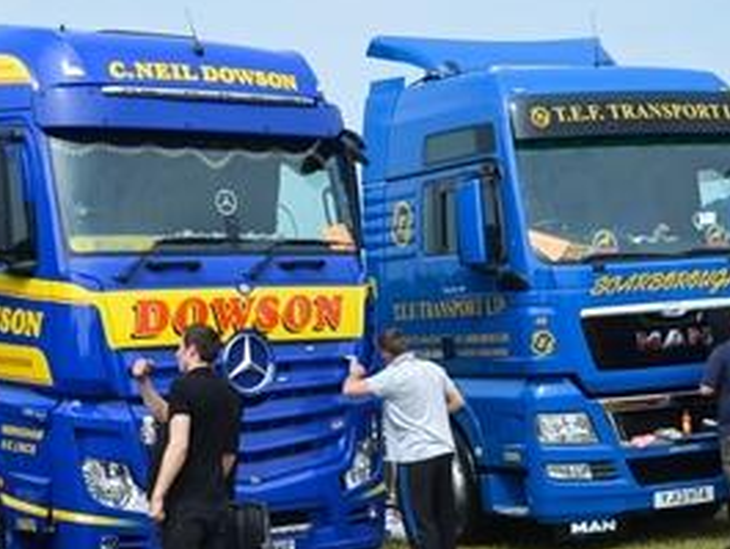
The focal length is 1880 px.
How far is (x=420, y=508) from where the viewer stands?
10.8 metres

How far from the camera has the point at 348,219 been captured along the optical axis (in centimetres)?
1089

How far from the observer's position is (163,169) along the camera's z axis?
10.1 meters

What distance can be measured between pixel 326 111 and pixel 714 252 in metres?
3.32

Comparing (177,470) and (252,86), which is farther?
(252,86)

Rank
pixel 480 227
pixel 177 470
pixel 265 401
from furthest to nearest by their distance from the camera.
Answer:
pixel 480 227
pixel 265 401
pixel 177 470

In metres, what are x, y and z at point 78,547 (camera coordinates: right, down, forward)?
(-1.47, 1.40, 9.59)

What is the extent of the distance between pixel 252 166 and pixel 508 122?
8.20 ft

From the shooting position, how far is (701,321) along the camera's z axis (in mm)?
12656

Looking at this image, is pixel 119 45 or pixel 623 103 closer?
pixel 119 45

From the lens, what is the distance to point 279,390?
1022 cm

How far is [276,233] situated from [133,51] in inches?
49.6

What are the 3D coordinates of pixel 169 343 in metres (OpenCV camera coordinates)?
(-1.02, 0.36, 9.77)

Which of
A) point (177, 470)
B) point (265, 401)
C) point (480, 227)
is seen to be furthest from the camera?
point (480, 227)

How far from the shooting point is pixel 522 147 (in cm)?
1239

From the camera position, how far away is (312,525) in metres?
10.4

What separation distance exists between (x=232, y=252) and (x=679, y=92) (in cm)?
420

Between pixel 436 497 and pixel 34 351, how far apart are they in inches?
100

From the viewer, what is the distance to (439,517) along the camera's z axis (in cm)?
1086

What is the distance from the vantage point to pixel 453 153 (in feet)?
42.8

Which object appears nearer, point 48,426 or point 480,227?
point 48,426

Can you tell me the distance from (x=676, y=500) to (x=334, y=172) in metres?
3.57

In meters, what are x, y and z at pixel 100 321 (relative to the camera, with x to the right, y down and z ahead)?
(-1.34, 0.24, 9.53)
